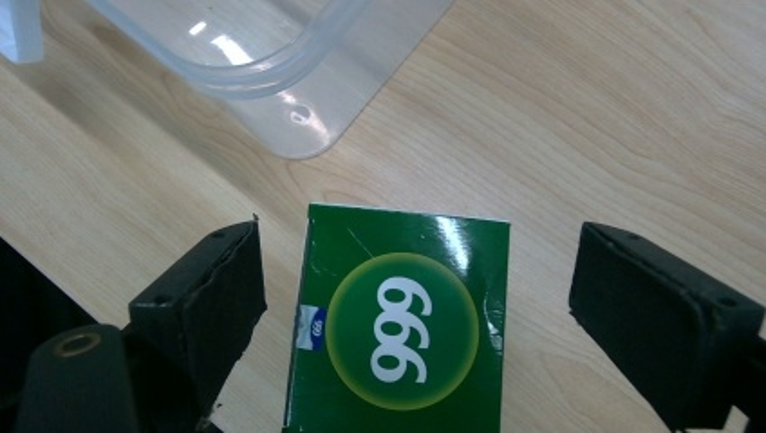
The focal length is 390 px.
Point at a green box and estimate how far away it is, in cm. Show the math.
Location: (398, 368)
Endpoints: (297, 317), (502, 331)
Apparent size = sqrt((502 - 297)^2 + (331 - 317)^2) = 205 px
Physical size ≈ 7.2 cm
Distance = focal length * physical size / apparent size = 390 * 7.2 / 205 = 13.7 cm
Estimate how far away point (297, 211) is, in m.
0.223
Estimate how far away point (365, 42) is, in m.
0.240
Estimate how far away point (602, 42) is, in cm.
23.7
